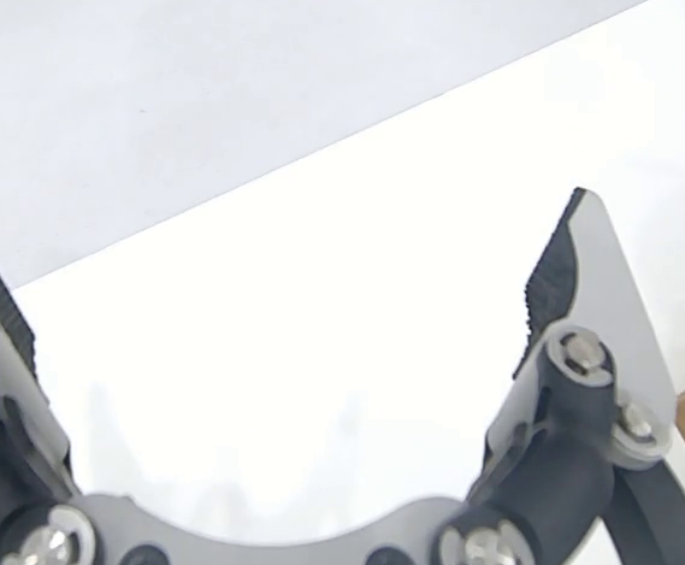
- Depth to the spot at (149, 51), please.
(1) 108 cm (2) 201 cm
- (1) 108 cm
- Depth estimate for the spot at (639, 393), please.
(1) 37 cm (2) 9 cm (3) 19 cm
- (2) 9 cm
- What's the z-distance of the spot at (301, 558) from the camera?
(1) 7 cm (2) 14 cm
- (1) 7 cm
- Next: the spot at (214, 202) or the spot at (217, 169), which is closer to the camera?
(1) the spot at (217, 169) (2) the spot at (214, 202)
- (2) the spot at (214, 202)
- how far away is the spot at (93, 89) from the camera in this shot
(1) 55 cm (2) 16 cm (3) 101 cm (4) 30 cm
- (3) 101 cm
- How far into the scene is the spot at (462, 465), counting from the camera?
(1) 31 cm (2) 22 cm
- (1) 31 cm
